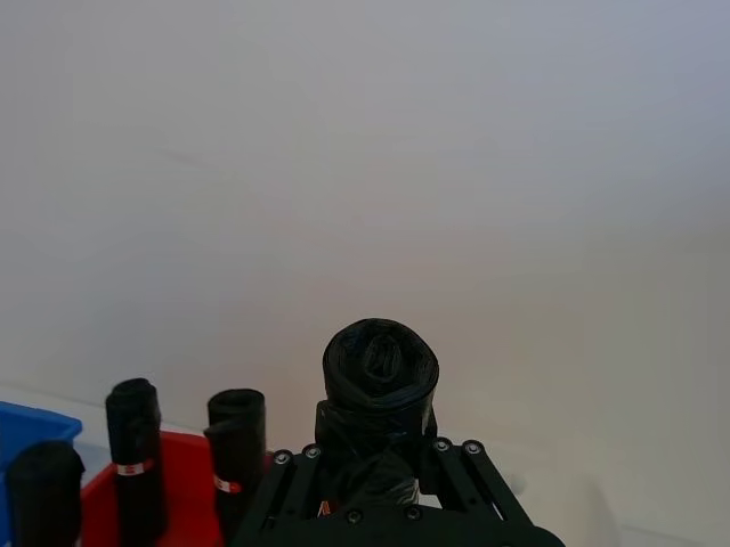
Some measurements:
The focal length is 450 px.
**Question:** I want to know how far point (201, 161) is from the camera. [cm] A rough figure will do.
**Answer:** 48 centimetres

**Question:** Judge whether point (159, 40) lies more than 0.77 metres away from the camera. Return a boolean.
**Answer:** false

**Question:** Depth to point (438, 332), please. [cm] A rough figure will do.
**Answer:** 47 centimetres

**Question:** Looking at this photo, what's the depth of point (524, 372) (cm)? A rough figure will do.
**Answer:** 46 centimetres

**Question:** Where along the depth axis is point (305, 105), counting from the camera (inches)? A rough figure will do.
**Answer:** 17 inches

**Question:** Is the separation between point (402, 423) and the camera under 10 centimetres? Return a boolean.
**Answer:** false

